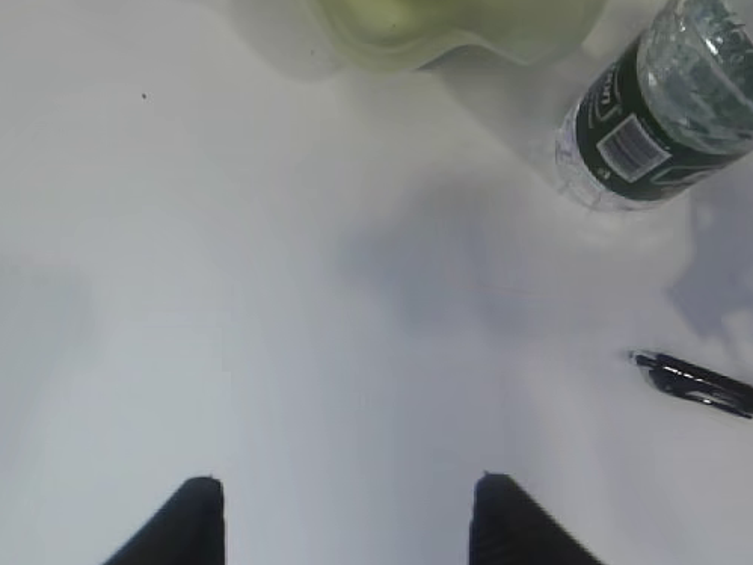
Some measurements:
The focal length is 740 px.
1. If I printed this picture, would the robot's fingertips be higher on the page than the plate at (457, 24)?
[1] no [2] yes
[1]
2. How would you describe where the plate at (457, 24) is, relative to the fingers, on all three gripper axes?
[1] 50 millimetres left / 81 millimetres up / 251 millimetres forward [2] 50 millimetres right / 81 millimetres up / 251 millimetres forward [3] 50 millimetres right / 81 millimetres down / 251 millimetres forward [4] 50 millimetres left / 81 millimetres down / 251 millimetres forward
[2]
